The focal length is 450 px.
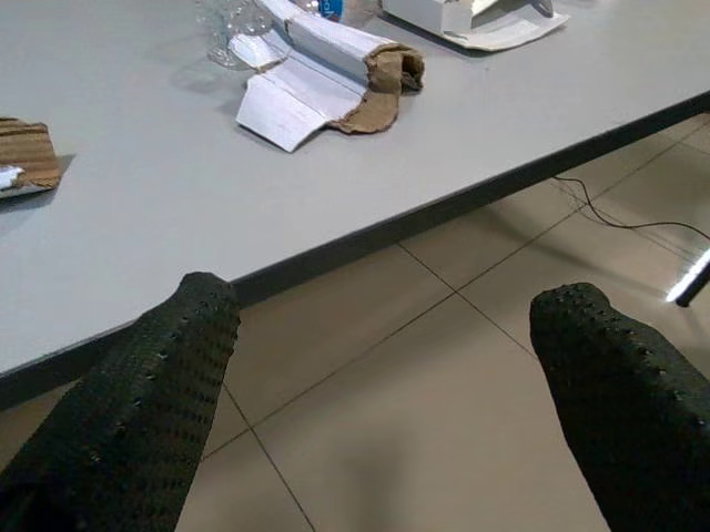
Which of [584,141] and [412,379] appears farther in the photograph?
[412,379]

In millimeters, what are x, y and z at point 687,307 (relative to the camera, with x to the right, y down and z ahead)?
(773, 105, 1043)

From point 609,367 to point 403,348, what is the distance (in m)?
0.903

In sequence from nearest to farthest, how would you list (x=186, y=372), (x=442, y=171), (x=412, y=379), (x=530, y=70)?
(x=186, y=372) → (x=442, y=171) → (x=530, y=70) → (x=412, y=379)

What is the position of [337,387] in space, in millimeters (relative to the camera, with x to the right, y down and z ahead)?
(-34, 250, 900)

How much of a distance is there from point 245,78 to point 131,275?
0.537 ft

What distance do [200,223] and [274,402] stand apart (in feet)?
2.493

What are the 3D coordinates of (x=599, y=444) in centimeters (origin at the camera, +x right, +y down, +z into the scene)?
(4.1, 3.1, 7.6)

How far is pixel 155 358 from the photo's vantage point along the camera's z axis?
0.213 ft

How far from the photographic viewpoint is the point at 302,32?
244mm

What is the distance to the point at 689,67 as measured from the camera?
0.289 m

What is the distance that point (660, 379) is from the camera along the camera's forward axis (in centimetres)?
6.4

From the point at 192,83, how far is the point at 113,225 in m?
0.127

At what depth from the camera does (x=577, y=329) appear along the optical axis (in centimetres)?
8.2

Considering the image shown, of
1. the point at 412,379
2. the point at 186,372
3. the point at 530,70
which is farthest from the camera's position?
the point at 412,379

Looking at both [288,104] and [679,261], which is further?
[679,261]

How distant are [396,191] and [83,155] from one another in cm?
15.3

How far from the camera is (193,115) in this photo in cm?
24.5

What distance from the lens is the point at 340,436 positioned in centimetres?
83.7

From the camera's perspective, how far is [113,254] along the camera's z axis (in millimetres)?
173

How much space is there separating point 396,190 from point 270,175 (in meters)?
0.059

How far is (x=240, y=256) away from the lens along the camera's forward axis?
0.567ft

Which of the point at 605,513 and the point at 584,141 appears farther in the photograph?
the point at 584,141
